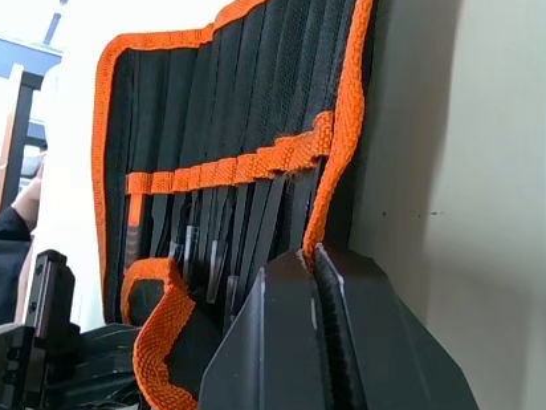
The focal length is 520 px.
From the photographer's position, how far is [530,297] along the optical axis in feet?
0.277

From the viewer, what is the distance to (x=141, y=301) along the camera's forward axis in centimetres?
21.3

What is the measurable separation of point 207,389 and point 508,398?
5.2 cm

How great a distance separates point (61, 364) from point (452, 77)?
0.648 feet

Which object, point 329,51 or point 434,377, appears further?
point 329,51

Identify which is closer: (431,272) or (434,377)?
(434,377)

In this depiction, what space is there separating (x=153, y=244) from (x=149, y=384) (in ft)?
0.309

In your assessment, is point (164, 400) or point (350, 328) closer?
point (350, 328)

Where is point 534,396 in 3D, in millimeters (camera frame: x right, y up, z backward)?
(41, -30, -81)

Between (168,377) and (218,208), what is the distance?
2.20 inches

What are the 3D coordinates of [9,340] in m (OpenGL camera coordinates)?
(-0.114, -0.058, -0.217)

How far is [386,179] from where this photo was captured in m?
0.113

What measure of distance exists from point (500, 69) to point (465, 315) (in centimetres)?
4.6

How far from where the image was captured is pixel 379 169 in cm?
11.4

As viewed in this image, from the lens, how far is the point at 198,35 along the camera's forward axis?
20.1cm

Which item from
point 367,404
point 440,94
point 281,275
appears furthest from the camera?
point 440,94

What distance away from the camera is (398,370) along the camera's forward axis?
0.063m

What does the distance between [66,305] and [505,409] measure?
0.203m

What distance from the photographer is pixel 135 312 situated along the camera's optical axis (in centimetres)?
21.8

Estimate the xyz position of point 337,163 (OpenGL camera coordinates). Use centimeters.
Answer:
(1.3, 0.9, -11.0)

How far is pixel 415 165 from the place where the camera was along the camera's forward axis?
108 millimetres

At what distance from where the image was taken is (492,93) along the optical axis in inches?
3.85

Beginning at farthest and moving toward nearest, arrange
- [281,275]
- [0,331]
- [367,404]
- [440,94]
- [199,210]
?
[0,331] > [199,210] > [440,94] > [281,275] > [367,404]
